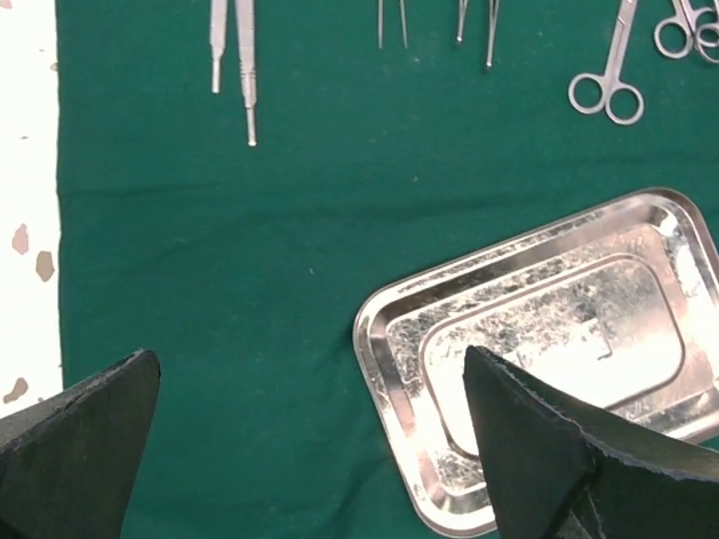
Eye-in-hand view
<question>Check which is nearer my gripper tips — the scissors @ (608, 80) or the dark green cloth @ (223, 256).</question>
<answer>The dark green cloth.</answer>
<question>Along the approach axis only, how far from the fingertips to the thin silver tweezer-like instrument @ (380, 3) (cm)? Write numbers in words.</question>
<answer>Twenty-nine centimetres.</answer>
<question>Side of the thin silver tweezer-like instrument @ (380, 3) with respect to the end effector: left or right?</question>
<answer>Right.</answer>
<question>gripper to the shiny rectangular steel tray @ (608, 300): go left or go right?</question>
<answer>Right.</answer>
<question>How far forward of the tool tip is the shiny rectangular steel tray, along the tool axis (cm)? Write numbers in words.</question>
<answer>Thirteen centimetres.</answer>
